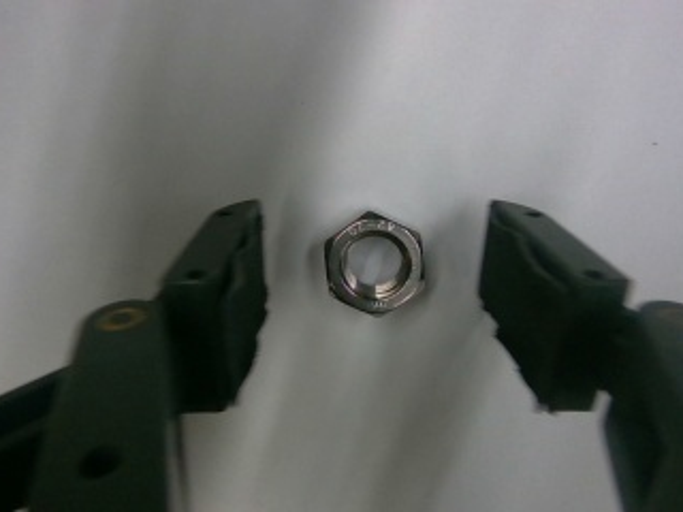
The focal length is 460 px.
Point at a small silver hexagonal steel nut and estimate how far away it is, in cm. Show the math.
Position in the image: (376, 297)
Edges: (374, 214), (374, 314)
Span in pixels = 314 − 214 = 100 px
Actual span ≈ 2.2 cm
Distance from the camera = focal length × actual span / span in pixels = 460 × 2.2 / 100 = 10.1 cm
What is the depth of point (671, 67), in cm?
10.0
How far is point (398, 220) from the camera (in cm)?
10.8
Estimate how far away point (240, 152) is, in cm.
10.7
